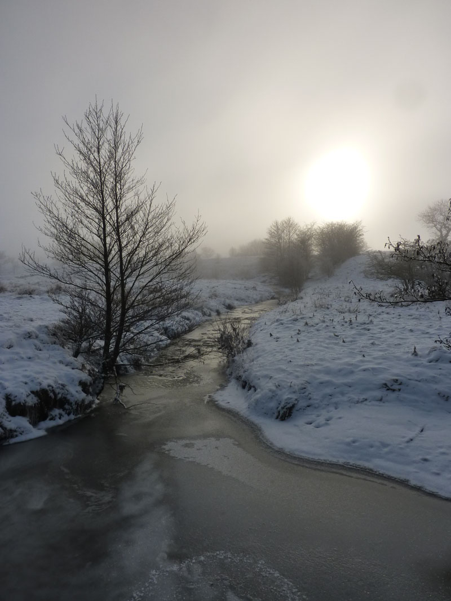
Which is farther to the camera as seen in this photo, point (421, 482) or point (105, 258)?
point (105, 258)

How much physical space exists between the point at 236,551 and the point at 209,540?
0.42 metres

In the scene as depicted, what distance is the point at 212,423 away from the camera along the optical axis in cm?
860

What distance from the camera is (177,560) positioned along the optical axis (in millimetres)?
4266

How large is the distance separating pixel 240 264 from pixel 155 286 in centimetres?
5822

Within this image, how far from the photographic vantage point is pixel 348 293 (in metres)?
23.7

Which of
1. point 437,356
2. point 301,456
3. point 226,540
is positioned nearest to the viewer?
point 226,540

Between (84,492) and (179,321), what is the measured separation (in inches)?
468

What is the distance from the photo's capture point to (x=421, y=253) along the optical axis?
4.72 metres

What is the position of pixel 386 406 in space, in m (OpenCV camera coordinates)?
(3.80, 2.50, 7.66)

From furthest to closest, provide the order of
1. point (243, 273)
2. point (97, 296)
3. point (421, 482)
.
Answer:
point (243, 273), point (97, 296), point (421, 482)

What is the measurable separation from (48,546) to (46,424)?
13.9 ft

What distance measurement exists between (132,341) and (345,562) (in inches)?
351

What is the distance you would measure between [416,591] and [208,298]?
25361 mm

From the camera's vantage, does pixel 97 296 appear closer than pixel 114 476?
No

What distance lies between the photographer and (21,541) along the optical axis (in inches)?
185

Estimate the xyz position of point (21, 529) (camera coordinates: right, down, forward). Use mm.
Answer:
(-3099, 3480, 4941)

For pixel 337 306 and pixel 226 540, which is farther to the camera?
pixel 337 306

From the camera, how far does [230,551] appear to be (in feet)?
14.5

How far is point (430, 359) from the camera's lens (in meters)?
8.70

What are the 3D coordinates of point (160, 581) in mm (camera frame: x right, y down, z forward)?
(-793, 3425, 3957)

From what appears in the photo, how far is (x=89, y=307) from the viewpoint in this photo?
37.4 feet

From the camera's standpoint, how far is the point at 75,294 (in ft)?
39.4
